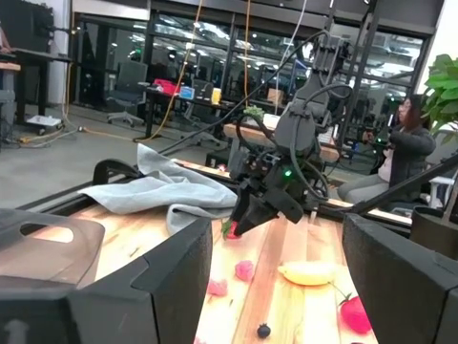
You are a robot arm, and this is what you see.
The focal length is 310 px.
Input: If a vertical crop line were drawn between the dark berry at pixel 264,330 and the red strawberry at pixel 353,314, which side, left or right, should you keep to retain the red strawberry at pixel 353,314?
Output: right
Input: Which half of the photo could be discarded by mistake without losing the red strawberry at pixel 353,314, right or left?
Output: left
